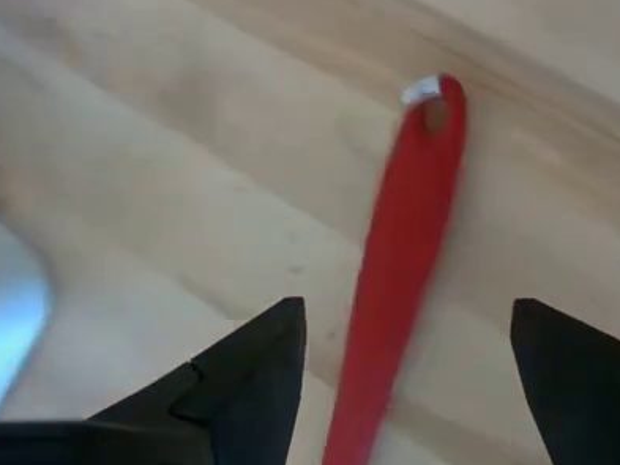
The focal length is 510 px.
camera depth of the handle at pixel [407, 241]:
15.7 centimeters
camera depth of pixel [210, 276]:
18.9 centimeters
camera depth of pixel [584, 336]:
8.0 centimeters
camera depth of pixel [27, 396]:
21.4 centimeters
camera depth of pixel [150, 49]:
19.4 centimeters
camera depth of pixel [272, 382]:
8.1 centimeters
